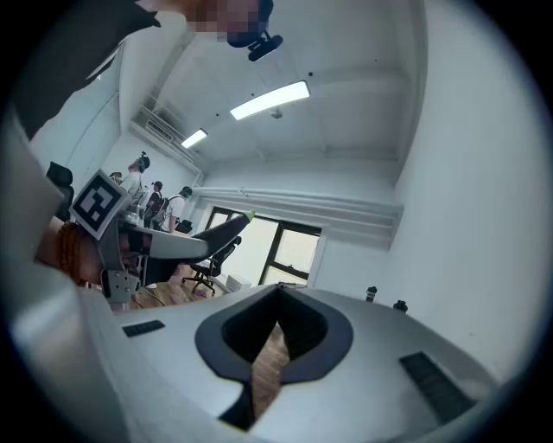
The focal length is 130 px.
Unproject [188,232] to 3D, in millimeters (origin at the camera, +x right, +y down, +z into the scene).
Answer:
(-2667, 422, 3441)

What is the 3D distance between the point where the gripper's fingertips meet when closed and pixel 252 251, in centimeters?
309.5

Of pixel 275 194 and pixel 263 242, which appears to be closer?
pixel 275 194

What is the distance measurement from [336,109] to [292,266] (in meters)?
2.941

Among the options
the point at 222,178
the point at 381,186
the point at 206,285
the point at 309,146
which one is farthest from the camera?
the point at 222,178

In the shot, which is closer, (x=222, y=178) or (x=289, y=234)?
(x=289, y=234)

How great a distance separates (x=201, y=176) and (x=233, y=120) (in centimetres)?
289.3

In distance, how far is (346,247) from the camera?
6.043 feet

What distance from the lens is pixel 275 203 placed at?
278.8 cm

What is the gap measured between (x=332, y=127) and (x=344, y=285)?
2651 millimetres

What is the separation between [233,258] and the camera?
10.701ft

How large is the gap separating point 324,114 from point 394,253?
237.4 cm

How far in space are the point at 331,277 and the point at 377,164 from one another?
208.2cm

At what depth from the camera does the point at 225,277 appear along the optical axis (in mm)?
3161

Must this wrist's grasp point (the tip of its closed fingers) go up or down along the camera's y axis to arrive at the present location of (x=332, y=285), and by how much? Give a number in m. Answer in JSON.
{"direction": "down", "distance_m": 0.960}

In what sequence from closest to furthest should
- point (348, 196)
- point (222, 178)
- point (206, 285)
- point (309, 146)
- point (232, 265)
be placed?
1. point (348, 196)
2. point (206, 285)
3. point (309, 146)
4. point (232, 265)
5. point (222, 178)

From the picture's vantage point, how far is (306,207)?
2.370 meters

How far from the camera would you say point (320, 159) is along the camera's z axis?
2461 millimetres

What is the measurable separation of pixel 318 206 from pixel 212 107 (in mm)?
3154

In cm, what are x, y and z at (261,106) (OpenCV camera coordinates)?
(-22.6, -155.7, 147.7)

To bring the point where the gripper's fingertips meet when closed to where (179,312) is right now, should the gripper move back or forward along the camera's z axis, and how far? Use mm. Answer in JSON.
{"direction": "back", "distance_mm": 57}

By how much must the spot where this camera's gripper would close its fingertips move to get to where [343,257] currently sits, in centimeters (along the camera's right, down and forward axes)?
(101.5, 54.6, 170.8)

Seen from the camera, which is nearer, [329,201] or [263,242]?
[329,201]

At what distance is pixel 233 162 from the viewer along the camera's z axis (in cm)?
402.9

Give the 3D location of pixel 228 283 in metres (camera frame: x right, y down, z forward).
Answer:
(-1.093, 1.451, 2.612)

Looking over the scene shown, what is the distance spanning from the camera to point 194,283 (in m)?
2.310

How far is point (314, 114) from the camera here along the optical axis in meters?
1.808
